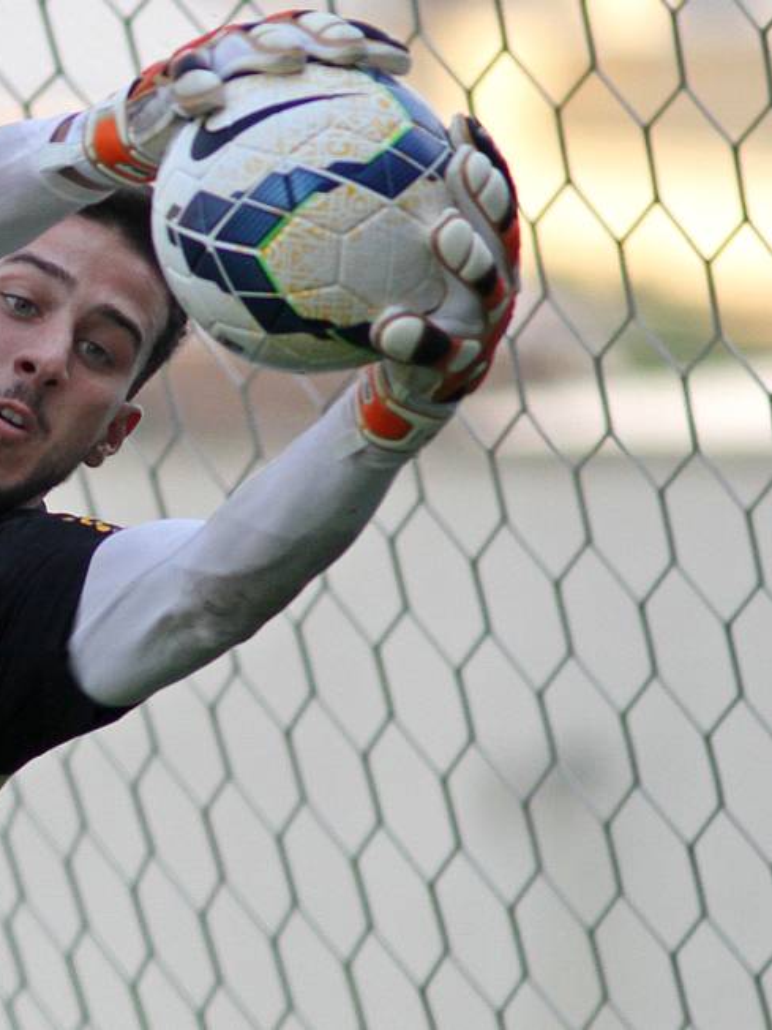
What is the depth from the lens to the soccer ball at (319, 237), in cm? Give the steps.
Edge pixels: (309, 64), (309, 372)
Physical size across the line of sight ≈ 22.3 cm
Size in the image = 372 − 64 = 308 px
Focal length ≈ 18800 px
Depth = focal length × physical size ÷ size in the image = 18800 × 22.3 ÷ 308 = 1361.2 cm
